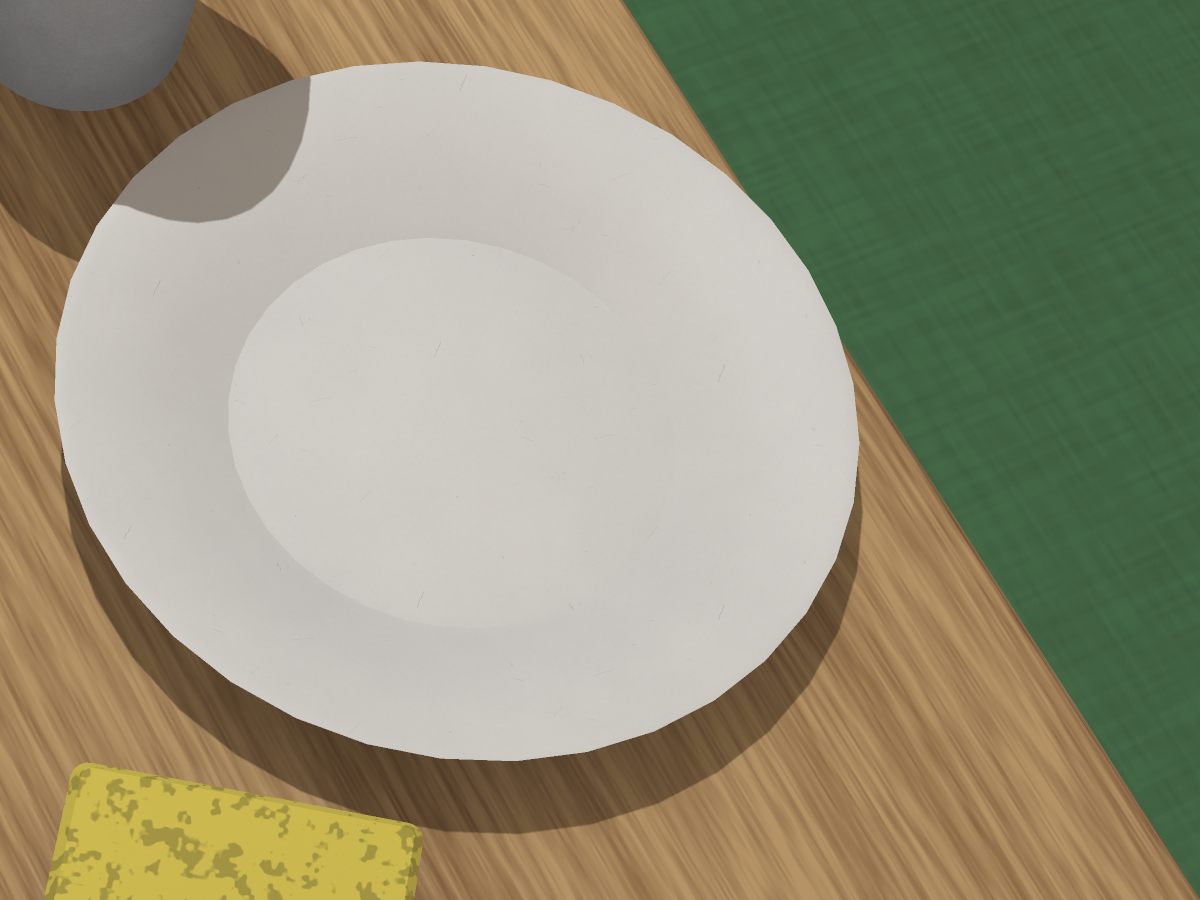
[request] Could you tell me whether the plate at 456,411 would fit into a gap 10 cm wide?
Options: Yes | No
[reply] No
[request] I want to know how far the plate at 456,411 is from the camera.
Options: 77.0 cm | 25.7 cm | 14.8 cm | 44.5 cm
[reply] 77.0 cm
